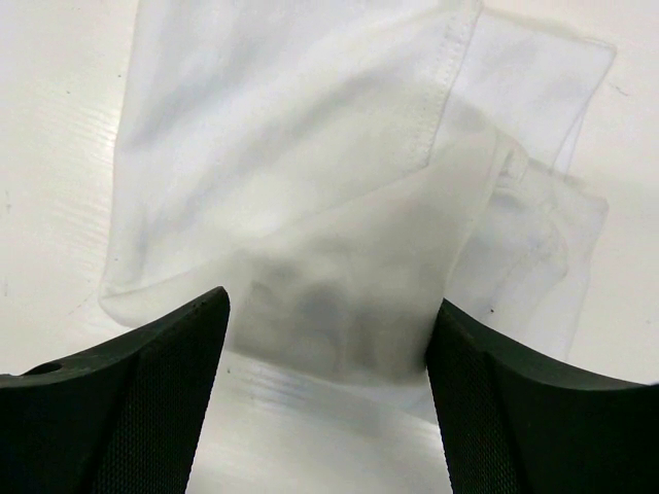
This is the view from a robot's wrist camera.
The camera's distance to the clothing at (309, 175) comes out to 187 millimeters.
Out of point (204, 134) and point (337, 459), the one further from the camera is point (337, 459).
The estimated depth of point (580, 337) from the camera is 204 millimeters.
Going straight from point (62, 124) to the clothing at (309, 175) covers 113 millimeters.
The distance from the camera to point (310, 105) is 183 millimeters.
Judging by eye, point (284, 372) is 198 millimeters from the camera.
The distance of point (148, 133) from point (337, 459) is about 181 millimeters.
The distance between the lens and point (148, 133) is 173 millimeters.
